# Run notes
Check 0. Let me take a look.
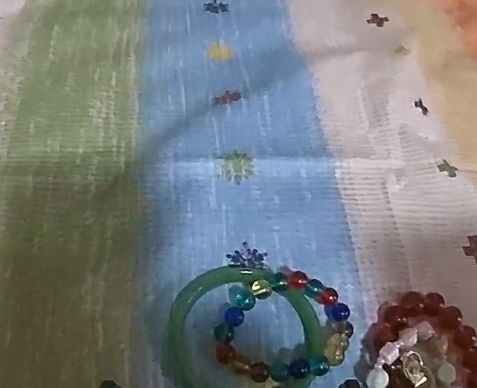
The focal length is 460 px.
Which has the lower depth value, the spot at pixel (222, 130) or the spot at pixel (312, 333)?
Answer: That's the spot at pixel (312, 333).
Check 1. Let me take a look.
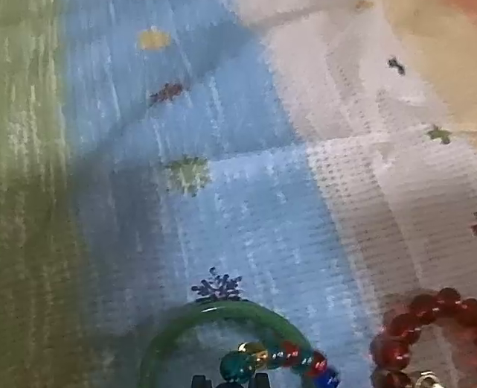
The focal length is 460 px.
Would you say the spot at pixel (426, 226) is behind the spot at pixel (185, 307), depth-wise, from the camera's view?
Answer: yes
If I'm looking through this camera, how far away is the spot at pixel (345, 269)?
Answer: Around 19.7 cm.
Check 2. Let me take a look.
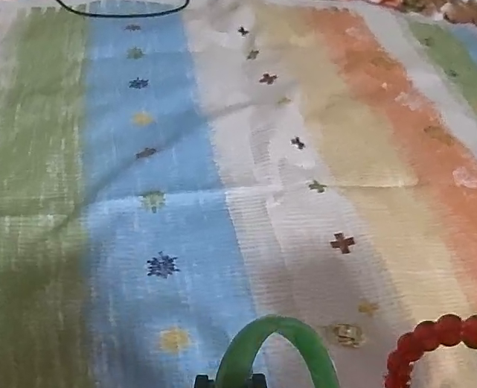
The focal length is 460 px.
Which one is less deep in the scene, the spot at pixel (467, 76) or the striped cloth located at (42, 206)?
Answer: The nearer one is the striped cloth located at (42, 206).
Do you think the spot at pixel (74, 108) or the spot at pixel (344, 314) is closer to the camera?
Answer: Pretty sure it's the spot at pixel (344, 314).
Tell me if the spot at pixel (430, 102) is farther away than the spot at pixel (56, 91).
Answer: yes
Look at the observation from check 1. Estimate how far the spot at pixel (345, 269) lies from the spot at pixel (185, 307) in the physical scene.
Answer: That's roughly 7.2 cm.
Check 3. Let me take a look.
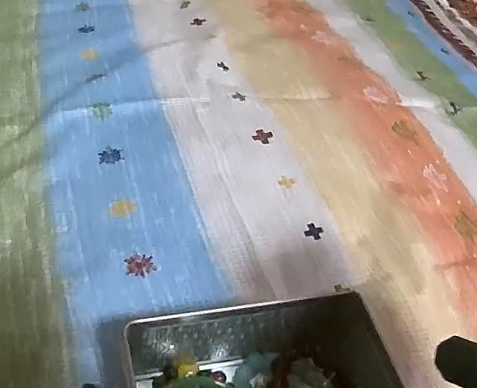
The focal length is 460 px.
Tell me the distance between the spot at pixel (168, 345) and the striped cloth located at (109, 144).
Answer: About 21.3 cm apart.
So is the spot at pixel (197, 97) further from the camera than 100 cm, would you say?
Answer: no
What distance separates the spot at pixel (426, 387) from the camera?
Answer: Maybe 29.0 cm.
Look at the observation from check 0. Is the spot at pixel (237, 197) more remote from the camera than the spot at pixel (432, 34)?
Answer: no
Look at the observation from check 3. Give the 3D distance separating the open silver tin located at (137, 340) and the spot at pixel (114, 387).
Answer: Looks like 4.9 cm.
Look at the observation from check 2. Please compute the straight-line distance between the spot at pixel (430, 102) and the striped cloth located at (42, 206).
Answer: I get 48.1 cm.
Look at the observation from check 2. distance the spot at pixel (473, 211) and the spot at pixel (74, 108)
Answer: It's about 41.4 cm.
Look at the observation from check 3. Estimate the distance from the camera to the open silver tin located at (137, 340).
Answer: It's about 23.0 cm away.
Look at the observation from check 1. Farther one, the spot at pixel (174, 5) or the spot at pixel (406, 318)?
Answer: That would be the spot at pixel (174, 5).
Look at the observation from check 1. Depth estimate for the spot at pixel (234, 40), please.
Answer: About 27.5 cm.
